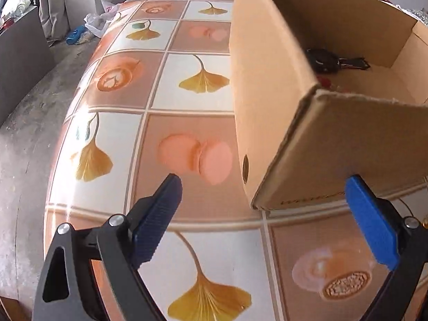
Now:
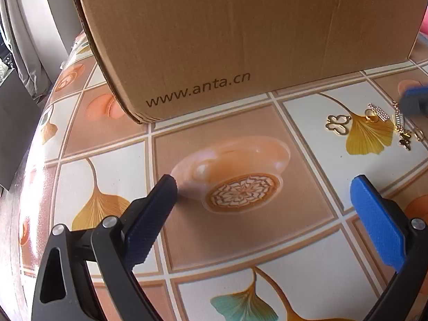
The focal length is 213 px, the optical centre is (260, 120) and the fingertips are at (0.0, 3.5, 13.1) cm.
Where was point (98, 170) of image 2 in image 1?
[200, 252]
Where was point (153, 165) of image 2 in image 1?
[274, 256]
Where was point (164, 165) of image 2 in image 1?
[284, 257]
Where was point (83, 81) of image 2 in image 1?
[144, 92]
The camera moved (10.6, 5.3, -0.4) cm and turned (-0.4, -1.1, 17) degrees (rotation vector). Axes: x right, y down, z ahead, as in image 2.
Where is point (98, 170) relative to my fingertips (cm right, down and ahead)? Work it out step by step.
Same point in image 1: (200, 252)
Lens distortion: too large to triangulate
Depth ≈ 11.6 cm
Right of the camera ≈ -11.5 cm
Down from the camera ≈ 3.6 cm
Offset = (right, down, depth) - fingertips = (-11.5, 3.6, 11.6) - (0.0, 3.5, 13.1) = (-11.5, 0.1, -1.5) cm
Would closing now pinch that exact spot? no
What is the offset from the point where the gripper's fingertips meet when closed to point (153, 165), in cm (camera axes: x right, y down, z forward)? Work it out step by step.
Same point in image 1: (274, 256)
Lens distortion: too large to triangulate
Depth ≈ 12.2 cm
Right of the camera ≈ -6.8 cm
Down from the camera ≈ 2.9 cm
Offset = (right, down, depth) - fingertips = (-6.8, 2.9, 12.2) - (0.0, 3.5, 13.1) = (-6.8, -0.6, -0.9) cm
Would closing now pinch that exact spot? no
